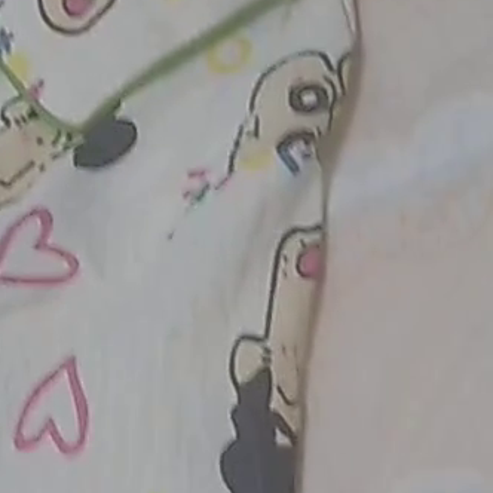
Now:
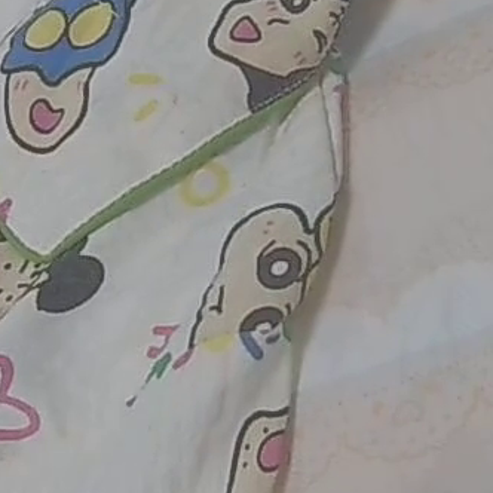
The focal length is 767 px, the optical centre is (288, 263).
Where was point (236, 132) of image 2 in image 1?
[257, 6]
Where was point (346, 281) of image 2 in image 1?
[366, 117]
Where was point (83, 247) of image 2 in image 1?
[117, 111]
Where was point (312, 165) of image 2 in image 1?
[329, 25]
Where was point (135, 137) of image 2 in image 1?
[165, 11]
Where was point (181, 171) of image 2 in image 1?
[208, 41]
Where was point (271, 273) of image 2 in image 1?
[301, 103]
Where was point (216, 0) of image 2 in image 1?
out of view
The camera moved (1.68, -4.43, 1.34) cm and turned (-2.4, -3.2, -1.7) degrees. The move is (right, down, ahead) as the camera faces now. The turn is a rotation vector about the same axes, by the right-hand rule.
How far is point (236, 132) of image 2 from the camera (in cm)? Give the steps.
In image 1: (257, 6)
Lens distortion: too large to triangulate
Depth ≈ 17.7 cm
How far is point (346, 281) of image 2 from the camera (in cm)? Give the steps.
In image 1: (366, 117)
Lens distortion: small
Corrected for the turn = (366, 117) rotated by (2.4, 3.2, 1.7) degrees = (415, 85)
Parallax in y = 85 - 281 = -196 px
Pixels from centre = 85 - 263 = -178 px
Depth = (focal length · move down - pixels from centre · move ahead) / parallax = (767 · (-4.43) - (-178) · 1.34) / (-196) = (-3397.81 - (-238.52)) / (-196) = -3159.29 / (-196) = 16.1 cm
